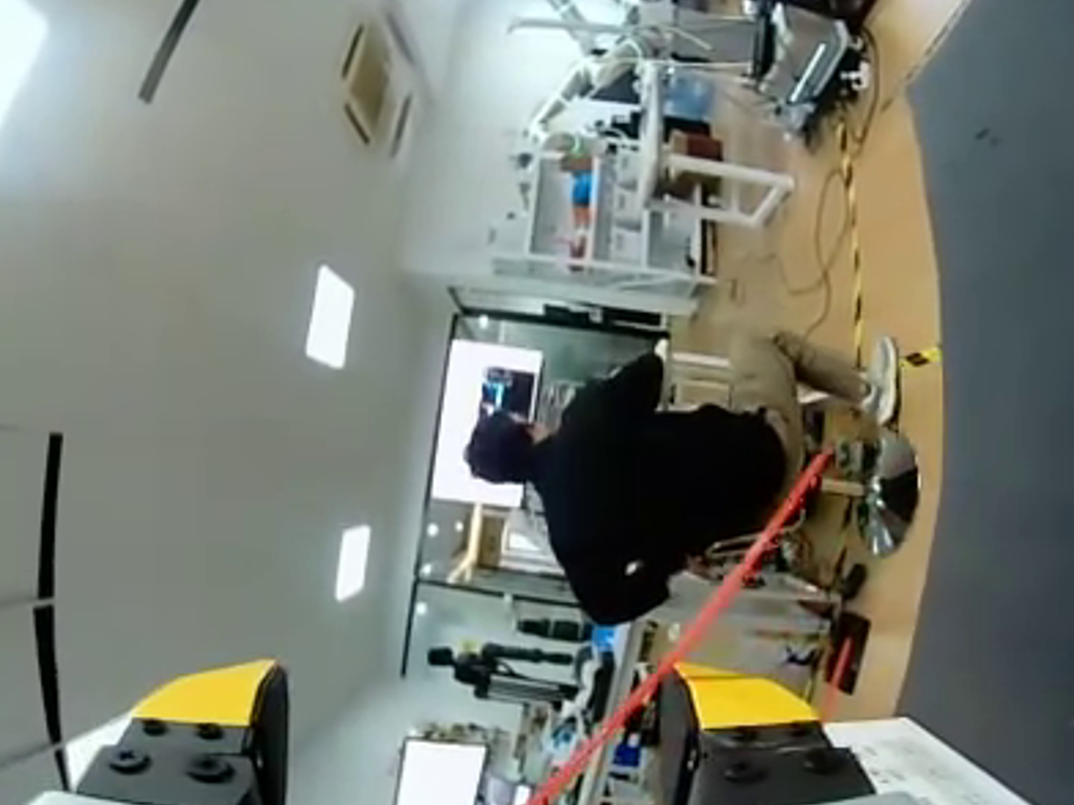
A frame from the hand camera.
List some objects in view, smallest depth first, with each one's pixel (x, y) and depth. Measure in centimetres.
- white monitor screen: [480, 379]; 216.6 cm
- white metal frame table: [656, 162]; 246.8 cm
- square ceiling light: [332, 308]; 366.2 cm
- square ceiling light: [354, 548]; 457.9 cm

